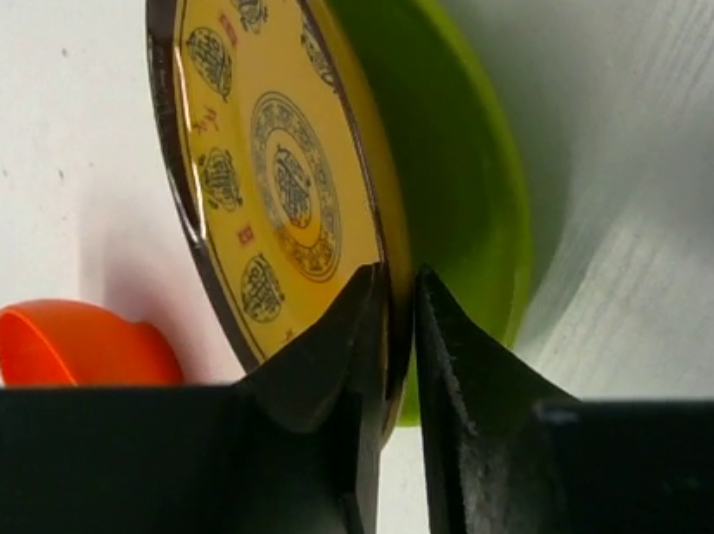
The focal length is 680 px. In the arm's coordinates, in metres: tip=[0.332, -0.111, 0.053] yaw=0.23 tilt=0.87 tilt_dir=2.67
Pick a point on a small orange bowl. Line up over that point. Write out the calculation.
Small orange bowl: pixel (49, 341)
Spot straight below the gripper: (476, 224)
Offset right in the image: about -0.180 m
Offset up in the image: about -0.092 m
Image right, in the arm's axes = (cos(yaw), sin(yaw)) = (cos(0.23), sin(0.23)) = (0.974, 0.228)
Image up, in the arm's axes = (-sin(yaw), cos(yaw)) = (-0.228, 0.974)
Move = offset right * image right + offset up * image up = -0.180 * (0.974, 0.228) + (-0.092) * (-0.228, 0.974) = (-0.154, -0.131) m
Goal = tip + move = (0.332, -0.111) + (-0.154, -0.131) = (0.178, -0.242) m
Length of the move = sqrt((-0.154)^2 + (-0.131)^2) = 0.202 m
Already lined up (within 0.02 m)? 0.202 >= 0.02, so no
